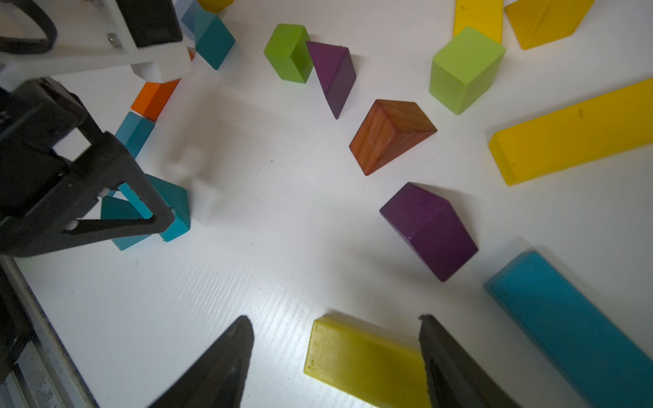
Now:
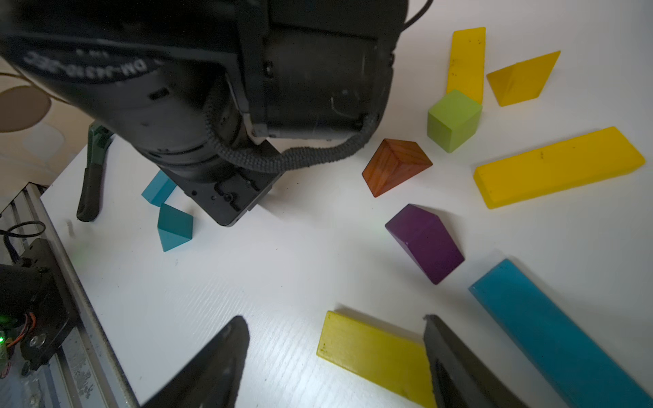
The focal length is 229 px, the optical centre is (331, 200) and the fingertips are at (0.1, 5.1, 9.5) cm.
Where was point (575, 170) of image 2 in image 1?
[625, 131]
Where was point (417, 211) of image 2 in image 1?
[420, 194]
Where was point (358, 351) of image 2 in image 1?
[352, 367]
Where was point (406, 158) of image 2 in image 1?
[405, 125]
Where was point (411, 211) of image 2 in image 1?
[411, 193]
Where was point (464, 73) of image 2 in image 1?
[477, 5]
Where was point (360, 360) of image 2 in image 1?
[353, 378]
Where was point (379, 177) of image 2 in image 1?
[371, 150]
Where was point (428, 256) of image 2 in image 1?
[435, 250]
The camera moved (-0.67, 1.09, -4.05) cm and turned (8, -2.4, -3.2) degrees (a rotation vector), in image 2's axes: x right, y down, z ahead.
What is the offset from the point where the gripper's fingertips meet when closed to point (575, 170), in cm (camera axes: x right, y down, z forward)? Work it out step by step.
Match in image 1: (625, 131)
Lens distortion: small
Without the rotation = (625, 131) rotated by (-8, 2.4, 3.2) degrees = (646, 179)
Parallax in x = 646 − 575 = 71 px
Pixels from centre = 646 − 331 = 315 px
Depth = (focal length × move right − pixels from centre × move ahead) ÷ parallax = (229 × (-0.67) − 315 × (-4.05)) ÷ 71 = (-153.43 − (-1275.75)) ÷ 71 = 1122.32 ÷ 71 = 15.8 cm
Right of the camera ≈ 16.8 cm
Down from the camera ≈ -1.9 cm
From the fingertips = (right, down, depth) − fingertips = (16.8, -1.9, 15.8) − (0.1, 5.1, 9.5) = (16.7, -7.0, 6.3) cm
Would the fingertips close on that exact spot? no
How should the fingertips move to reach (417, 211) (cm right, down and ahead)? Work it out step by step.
Match in image 1: (420, 194)
Lens distortion: small
Without the rotation = (420, 194) rotated by (-8, 2.4, 3.2) degrees = (431, 232)
Parallax in y = 232 − 211 = 21 px
Pixels from centre = 232 − 200 = 32 px
Depth = (focal length × move down − pixels from centre × move ahead) ÷ parallax = (229 × 1.09 − 32 × (-4.05)) ÷ 21 = (249.61 − (-129.6)) ÷ 21 = 379.21 ÷ 21 = 18.1 cm
Right of the camera = (x − centre x) × depth ÷ focal length = (417 − 331) × 18.1 ÷ 229 = 6.8 cm
Down from the camera = (y − centre y) × depth ÷ focal length = (211 − 200) × 18.1 ÷ 229 = 0.9 cm
From the fingertips = (right, down, depth) − fingertips = (6.8, 0.9, 18.1) − (0.1, 5.1, 9.5) = (6.7, -4.2, 8.6) cm
Would the fingertips close on that exact spot? no
